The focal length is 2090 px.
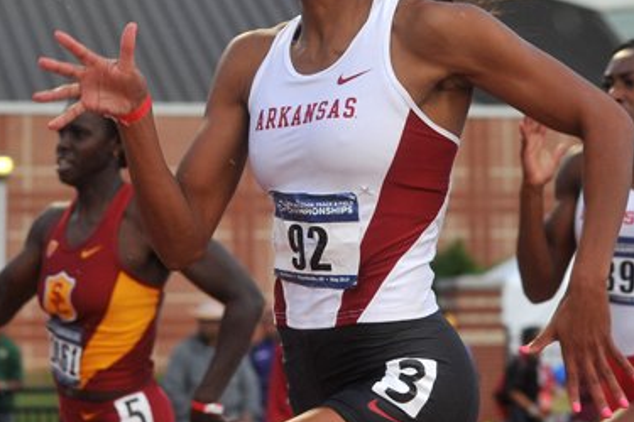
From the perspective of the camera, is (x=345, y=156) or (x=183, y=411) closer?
(x=345, y=156)

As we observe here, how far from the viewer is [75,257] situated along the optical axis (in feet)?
24.7

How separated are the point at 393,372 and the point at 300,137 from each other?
0.61 meters

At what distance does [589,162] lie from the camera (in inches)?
197

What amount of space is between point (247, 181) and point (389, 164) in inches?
1430

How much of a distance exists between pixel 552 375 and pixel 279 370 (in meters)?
12.6

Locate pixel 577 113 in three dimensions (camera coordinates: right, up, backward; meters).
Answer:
(0.63, 0.23, -5.01)

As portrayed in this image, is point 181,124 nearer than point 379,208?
No

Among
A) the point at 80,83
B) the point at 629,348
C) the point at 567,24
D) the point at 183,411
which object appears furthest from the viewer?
the point at 567,24

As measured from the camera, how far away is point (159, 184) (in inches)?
200

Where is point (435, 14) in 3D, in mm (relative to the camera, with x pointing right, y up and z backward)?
(286, 476, -5050)

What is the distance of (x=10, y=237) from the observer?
4105 cm

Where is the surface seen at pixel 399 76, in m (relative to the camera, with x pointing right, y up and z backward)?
(0.20, 0.32, -5.04)

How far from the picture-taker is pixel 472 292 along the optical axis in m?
27.7

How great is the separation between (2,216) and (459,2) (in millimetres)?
23027

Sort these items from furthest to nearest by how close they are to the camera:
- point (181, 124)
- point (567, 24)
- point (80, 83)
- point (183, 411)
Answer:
point (567, 24)
point (181, 124)
point (183, 411)
point (80, 83)

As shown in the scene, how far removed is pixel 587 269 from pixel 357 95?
689mm

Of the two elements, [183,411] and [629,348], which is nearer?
[629,348]

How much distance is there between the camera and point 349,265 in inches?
199

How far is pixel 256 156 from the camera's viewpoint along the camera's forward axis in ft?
16.9

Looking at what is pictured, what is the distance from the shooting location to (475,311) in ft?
90.2

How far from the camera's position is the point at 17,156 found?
137 ft

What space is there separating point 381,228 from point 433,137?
0.26 meters
